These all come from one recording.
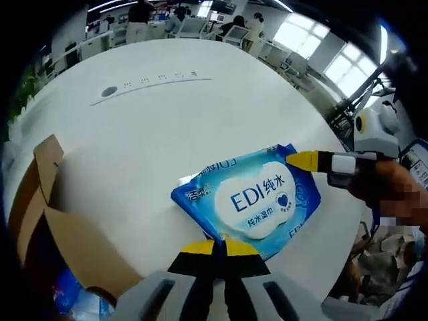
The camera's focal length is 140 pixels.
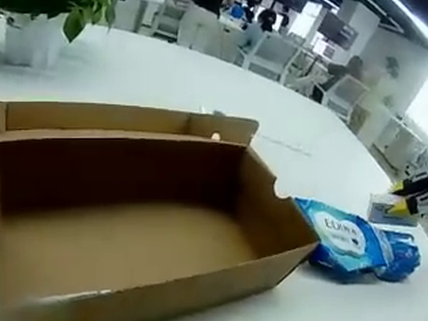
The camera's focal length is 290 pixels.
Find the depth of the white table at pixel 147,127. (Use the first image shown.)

Depth: 19 centimeters.

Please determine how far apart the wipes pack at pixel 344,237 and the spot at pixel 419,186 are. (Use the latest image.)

Close to 21 centimeters.

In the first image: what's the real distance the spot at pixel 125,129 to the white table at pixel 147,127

Approximately 4 centimeters.

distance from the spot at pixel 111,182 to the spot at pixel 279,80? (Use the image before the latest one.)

68 centimeters

